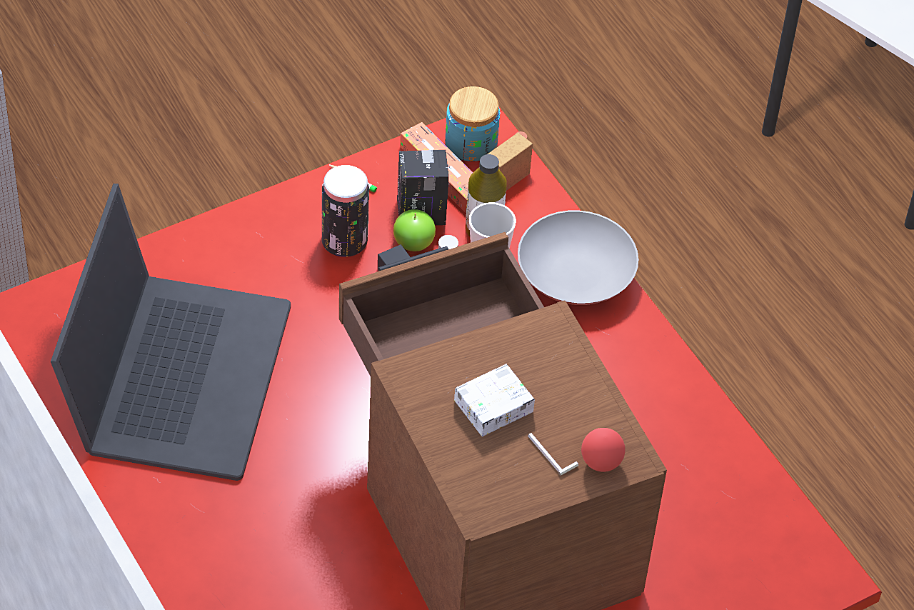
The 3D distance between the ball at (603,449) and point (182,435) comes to 0.73 m.
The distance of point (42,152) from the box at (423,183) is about 1.63 m.
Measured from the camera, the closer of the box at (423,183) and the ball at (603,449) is the ball.
